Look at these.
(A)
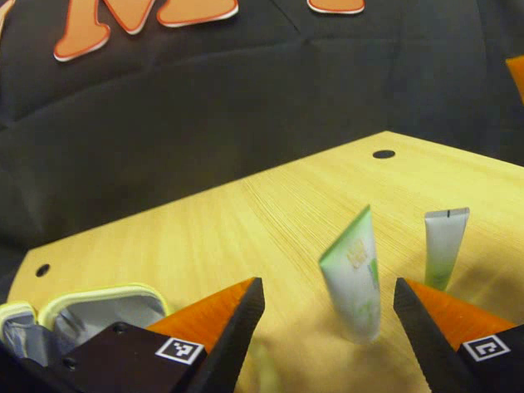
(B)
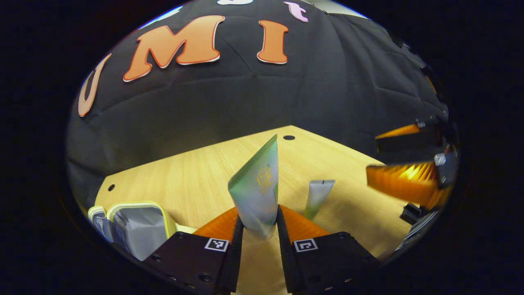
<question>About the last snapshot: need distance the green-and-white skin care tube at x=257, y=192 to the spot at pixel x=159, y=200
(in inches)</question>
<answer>14.6 inches</answer>
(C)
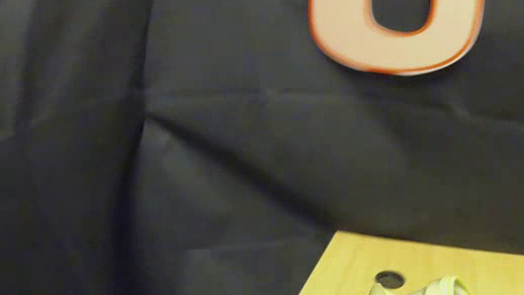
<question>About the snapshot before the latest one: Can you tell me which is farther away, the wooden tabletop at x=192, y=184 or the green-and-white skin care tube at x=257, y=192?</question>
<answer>the wooden tabletop</answer>
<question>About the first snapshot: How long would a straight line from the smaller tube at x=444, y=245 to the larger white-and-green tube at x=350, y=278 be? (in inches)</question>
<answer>The distance is about 3.7 inches.</answer>
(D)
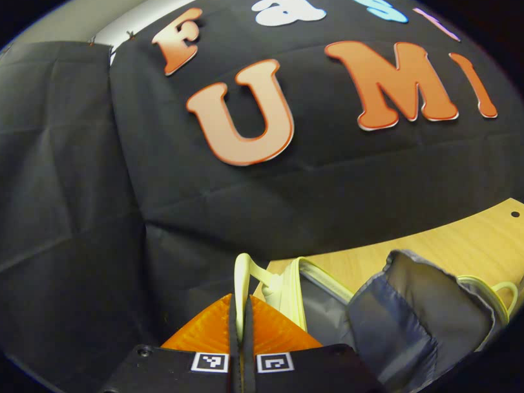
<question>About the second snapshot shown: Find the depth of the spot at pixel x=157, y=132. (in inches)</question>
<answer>15.4 inches from the camera.</answer>
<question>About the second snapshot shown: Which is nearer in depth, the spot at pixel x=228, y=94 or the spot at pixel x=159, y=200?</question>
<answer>The closer one is the spot at pixel x=159, y=200.</answer>
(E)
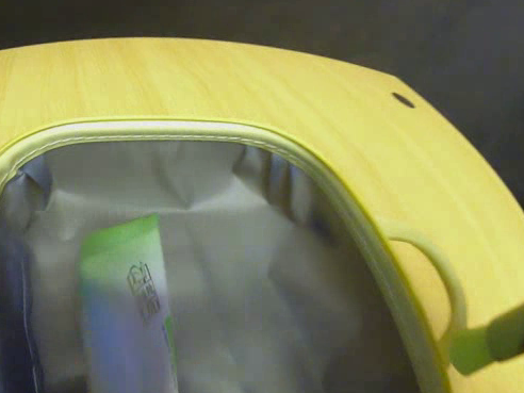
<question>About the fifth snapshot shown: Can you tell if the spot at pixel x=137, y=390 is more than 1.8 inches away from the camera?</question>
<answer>yes</answer>
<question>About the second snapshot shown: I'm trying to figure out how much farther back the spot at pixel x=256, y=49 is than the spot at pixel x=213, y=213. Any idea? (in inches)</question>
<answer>That's about 6.9 inches.</answer>
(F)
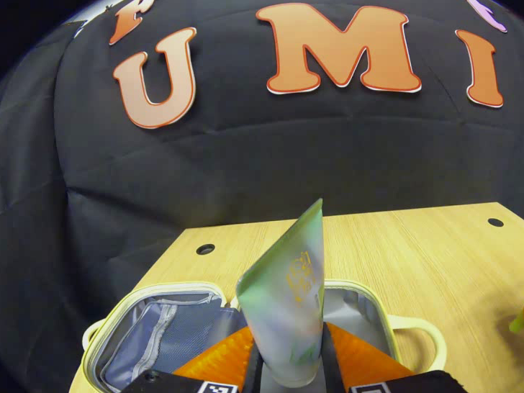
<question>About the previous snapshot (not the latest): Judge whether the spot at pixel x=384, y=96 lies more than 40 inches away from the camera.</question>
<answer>no</answer>
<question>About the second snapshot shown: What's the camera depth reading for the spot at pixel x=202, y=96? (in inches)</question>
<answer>Around 17.1 inches.</answer>
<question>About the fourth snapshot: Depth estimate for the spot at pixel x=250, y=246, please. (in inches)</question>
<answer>About 26.5 inches from the camera.</answer>
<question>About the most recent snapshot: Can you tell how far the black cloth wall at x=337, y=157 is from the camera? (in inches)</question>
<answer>Estimated at 22.3 inches.</answer>
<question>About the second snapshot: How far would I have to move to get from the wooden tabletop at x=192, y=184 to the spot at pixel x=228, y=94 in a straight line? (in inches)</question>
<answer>That's roughly 16.4 inches.</answer>
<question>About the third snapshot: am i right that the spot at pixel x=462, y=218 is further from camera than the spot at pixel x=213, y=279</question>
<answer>no</answer>
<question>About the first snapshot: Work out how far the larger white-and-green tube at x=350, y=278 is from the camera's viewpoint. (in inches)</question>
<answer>Around 6.3 inches.</answer>
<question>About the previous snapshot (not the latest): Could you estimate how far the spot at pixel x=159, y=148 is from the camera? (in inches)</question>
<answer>The spot at pixel x=159, y=148 sits about 9.0 inches away.</answer>
